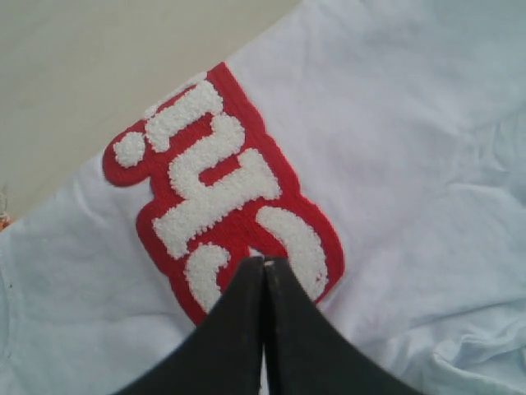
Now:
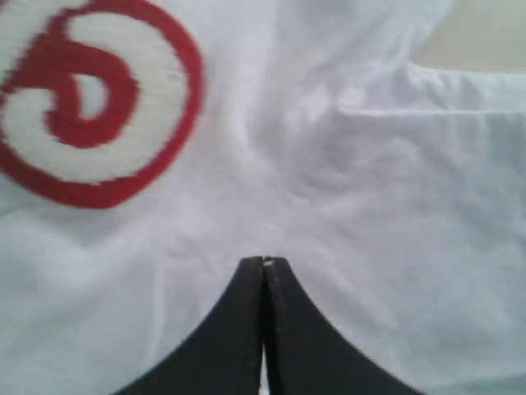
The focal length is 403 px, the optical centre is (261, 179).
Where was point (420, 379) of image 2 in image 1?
out of view
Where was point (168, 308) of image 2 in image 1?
hidden
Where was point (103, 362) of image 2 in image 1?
hidden
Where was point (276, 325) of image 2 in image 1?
on the gripper
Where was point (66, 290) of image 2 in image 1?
hidden
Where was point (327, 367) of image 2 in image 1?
on the gripper
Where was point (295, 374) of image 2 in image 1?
on the gripper
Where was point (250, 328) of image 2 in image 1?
on the gripper
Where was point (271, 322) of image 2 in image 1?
on the gripper
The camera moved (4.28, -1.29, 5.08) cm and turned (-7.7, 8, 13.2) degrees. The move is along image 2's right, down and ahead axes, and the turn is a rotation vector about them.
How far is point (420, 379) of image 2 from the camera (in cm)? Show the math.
Match in image 1: out of view, so can't triangulate
Depth ≈ 18.0 cm
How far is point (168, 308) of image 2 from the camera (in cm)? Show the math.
Match in image 1: hidden, so can't triangulate
Depth ≈ 18.3 cm
